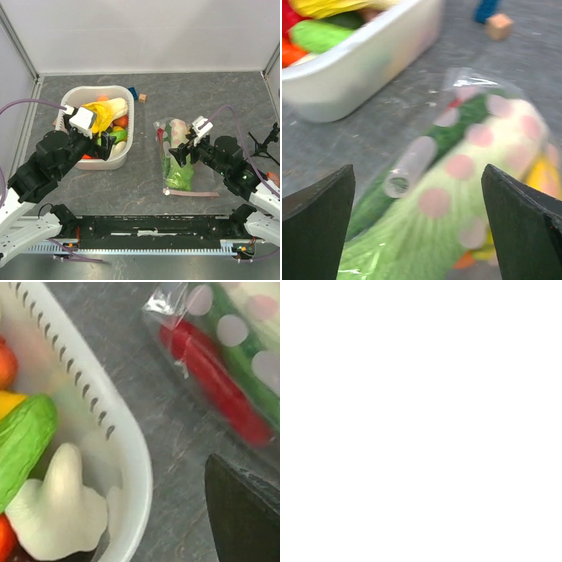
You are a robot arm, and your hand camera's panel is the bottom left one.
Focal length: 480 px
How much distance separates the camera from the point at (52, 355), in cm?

35.8 centimetres

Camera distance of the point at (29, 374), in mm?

427 millimetres

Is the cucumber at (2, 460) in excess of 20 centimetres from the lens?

yes

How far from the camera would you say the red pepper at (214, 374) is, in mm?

414 millimetres

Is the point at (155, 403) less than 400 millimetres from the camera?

no

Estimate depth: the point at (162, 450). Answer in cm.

47.5 centimetres

